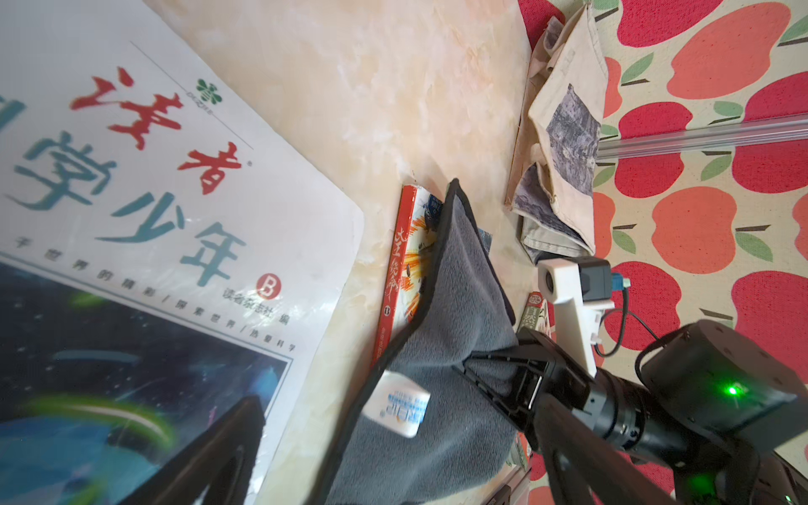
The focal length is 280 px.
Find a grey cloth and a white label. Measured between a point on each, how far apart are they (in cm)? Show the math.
Grey cloth: pixel (394, 469), depth ≈ 20.5 cm
White label: pixel (400, 398), depth ≈ 20.3 cm
Difference in the image plane ≈ 4.9 cm
Depth difference = 20.5 - 20.3 = 0.2 cm
Total distance = sqrt(difference in the image plane^2 + depth difference^2) = sqrt(4.9^2 + 0.2^2) = 4.9 cm
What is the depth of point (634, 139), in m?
0.711
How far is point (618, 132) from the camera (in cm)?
71.3
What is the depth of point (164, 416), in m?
0.101
